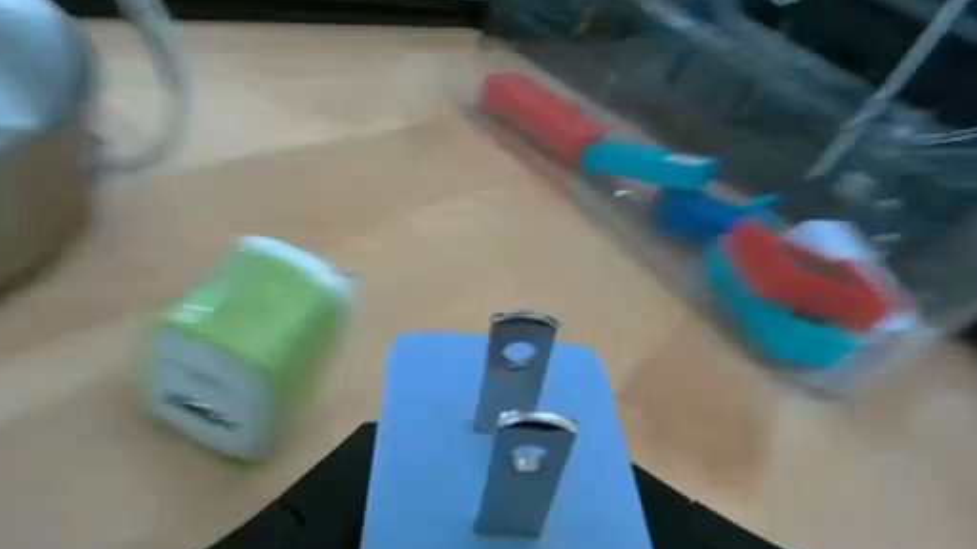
Does dragging the blue plug-type block seen at (684,172) leftward take it away from the middle of the image?
no

If the left half of the photo were blacked out, could you still see the blue plug-type block seen at (684,172)?
yes

